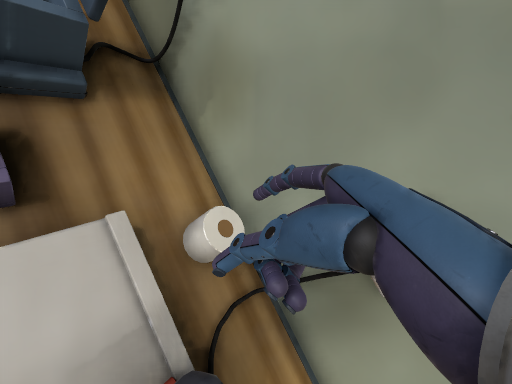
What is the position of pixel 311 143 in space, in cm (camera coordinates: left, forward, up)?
(-6.4, 25.3, 5.6)

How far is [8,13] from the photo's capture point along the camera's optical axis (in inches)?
7.31

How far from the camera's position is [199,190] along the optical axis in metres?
0.34

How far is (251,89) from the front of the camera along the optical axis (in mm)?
287

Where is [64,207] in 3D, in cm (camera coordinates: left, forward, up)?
(19.2, 22.1, -1.6)

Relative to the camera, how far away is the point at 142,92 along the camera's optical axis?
34.3 cm

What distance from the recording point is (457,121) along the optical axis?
174 mm

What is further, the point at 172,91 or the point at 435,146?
the point at 172,91

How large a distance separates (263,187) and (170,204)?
0.15 meters

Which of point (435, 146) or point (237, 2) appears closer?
point (435, 146)

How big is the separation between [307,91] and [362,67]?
0.186 feet

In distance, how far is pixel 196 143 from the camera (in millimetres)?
372

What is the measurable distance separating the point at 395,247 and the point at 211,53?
0.34 meters

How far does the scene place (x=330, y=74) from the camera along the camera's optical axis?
0.22 meters

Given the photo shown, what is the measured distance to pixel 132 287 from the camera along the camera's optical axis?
196mm

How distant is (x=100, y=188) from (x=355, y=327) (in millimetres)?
345

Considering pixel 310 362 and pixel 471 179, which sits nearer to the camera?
pixel 471 179

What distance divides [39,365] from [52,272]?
0.193ft

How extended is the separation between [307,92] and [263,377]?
13.74 inches

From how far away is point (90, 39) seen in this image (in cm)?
32.3

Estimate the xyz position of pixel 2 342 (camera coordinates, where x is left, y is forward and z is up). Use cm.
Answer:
(16.0, 14.0, -9.5)

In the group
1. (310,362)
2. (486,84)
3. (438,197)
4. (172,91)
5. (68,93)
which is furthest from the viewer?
(172,91)

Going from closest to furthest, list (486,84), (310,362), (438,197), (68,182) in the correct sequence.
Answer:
(486,84) → (438,197) → (68,182) → (310,362)
